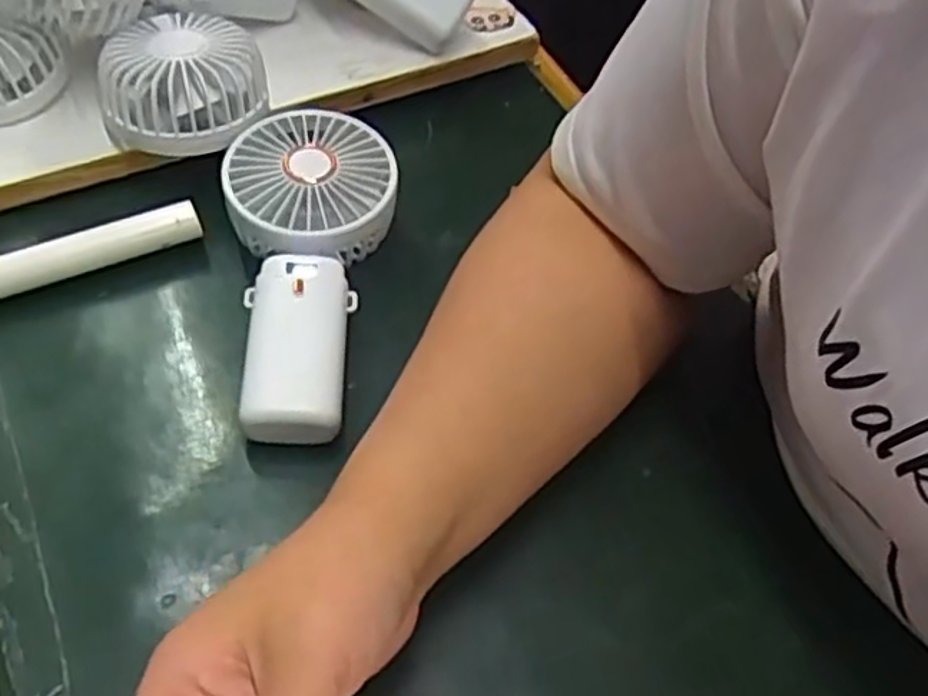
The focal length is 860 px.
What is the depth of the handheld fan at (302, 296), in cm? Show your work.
Edge pixels: (308, 108), (308, 445)
Physical size: about 16.8 cm
Size in the image = 445 - 108 = 337 px
Distance from the camera = focal length * physical size / size in the image = 860 * 16.8 / 337 = 42.9 cm
